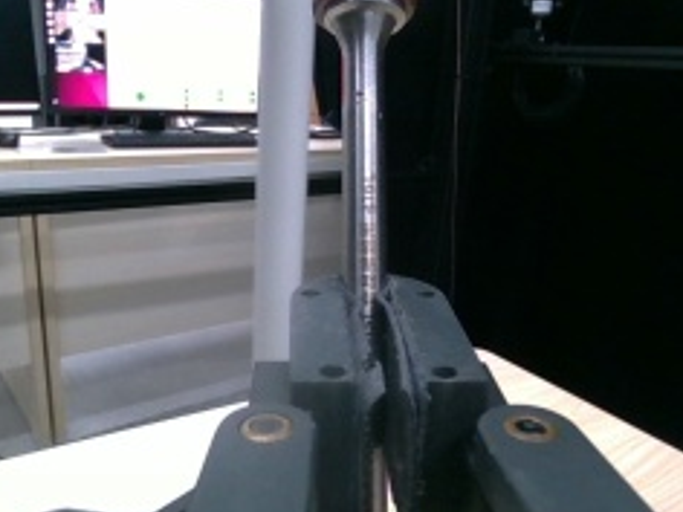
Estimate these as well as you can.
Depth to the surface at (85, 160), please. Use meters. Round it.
1.4 m.
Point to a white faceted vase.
No white faceted vase in this image.
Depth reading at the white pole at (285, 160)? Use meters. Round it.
0.2 m.
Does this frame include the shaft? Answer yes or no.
Yes.
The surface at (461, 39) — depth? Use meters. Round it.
1.4 m.
